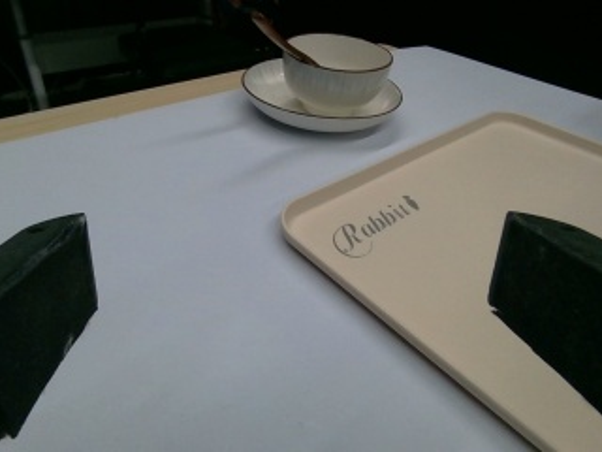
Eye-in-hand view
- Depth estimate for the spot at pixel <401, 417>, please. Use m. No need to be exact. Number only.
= 0.21
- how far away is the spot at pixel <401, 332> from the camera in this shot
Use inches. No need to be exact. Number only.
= 9
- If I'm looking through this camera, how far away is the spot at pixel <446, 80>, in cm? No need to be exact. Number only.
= 63
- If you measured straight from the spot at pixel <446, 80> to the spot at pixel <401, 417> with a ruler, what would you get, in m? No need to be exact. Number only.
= 0.55
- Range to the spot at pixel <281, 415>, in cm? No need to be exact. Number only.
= 20
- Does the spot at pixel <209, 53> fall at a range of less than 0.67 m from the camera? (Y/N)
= N
